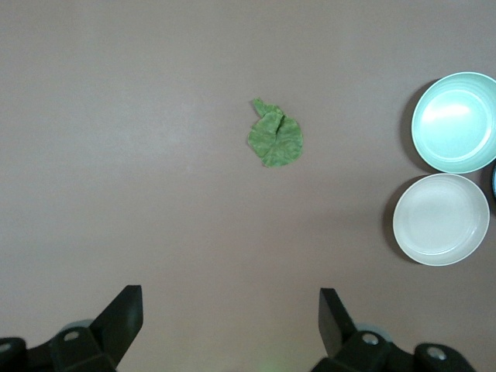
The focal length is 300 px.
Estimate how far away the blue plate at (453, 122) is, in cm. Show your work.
Real size ~ 19.4 cm
Edge pixels: (453, 74), (453, 173)
Apparent size = 173 - 74 = 99 px
Depth = focal length * real size / apparent size = 300 * 19.4 / 99 = 58.8 cm
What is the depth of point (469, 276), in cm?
65.9
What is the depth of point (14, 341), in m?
0.101
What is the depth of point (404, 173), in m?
0.632
